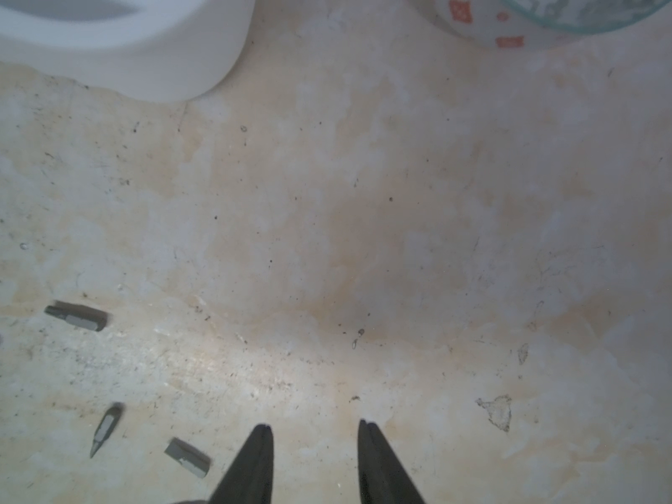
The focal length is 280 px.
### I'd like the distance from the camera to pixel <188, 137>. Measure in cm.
Around 12.9 centimeters.

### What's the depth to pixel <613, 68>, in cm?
Depth: 16.9 centimeters.

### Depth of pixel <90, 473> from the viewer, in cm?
13.3 centimeters, roughly.

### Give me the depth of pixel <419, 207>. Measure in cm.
Roughly 15.4 centimeters from the viewpoint.

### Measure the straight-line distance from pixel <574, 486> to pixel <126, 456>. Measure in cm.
Close to 27.7 centimeters.

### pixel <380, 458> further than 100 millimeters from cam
Nope

